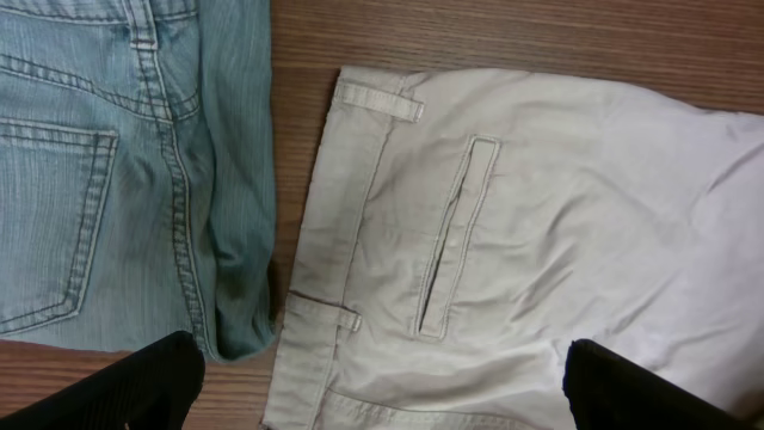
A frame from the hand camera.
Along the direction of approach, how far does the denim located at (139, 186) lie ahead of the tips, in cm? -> Around 13.3 cm forward.
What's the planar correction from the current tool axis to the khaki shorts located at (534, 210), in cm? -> Go 10.7 cm to the right and 4.6 cm down.
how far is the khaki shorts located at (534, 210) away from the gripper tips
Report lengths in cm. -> About 21.4 cm.
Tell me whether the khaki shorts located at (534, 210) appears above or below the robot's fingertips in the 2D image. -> The khaki shorts located at (534, 210) appears above the robot's fingertips in the 2D image.
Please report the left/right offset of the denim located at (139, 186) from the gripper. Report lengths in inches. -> 5.5 in to the left or so.
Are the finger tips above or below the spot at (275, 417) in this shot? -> In the shot, the finger tips are above the spot at (275, 417).
